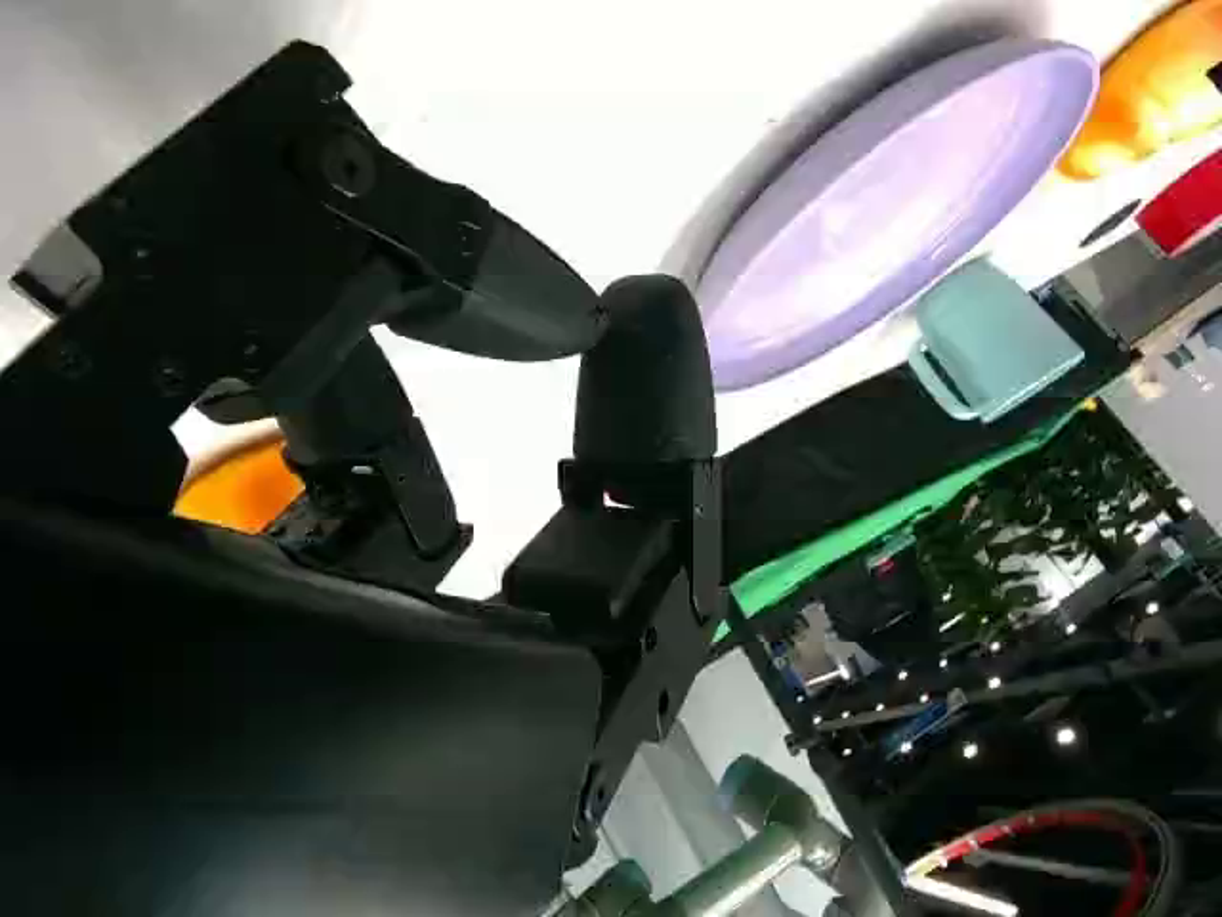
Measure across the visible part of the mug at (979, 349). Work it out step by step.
Real size ≈ 9.1 cm
Edges: (929, 394), (1034, 300)
Apparent size = √((1034 − 929)² + (394 − 300)²) = 141 px
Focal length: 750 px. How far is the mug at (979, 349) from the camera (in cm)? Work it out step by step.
Depth = focal length × real size ÷ apparent size = 750 × 9.1 ÷ 141 = 48.4 cm
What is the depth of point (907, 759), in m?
4.865
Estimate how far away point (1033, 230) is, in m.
0.528
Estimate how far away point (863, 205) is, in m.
0.332
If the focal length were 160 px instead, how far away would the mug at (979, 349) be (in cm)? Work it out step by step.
Depth = focal length × real size ÷ apparent size = 160 × 9.1 ÷ 141 = 10.3 cm
